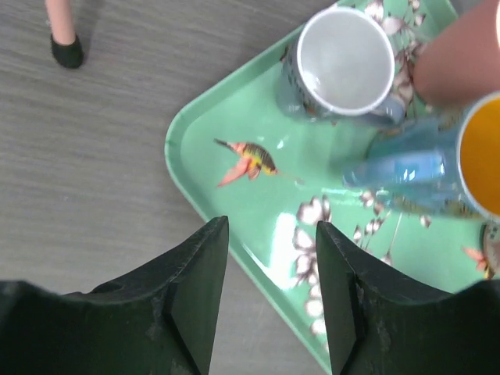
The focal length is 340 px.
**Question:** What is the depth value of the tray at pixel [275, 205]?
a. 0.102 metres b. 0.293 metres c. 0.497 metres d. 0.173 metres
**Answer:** b.

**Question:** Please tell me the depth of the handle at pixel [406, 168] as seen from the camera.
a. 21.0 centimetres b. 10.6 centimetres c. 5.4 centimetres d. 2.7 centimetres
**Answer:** a.

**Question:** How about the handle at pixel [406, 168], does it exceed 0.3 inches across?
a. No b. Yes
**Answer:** b.

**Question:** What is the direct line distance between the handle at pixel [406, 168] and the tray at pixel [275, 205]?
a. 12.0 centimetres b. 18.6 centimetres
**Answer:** a.

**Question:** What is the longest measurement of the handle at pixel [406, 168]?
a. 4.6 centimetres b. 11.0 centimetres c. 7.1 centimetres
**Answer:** c.

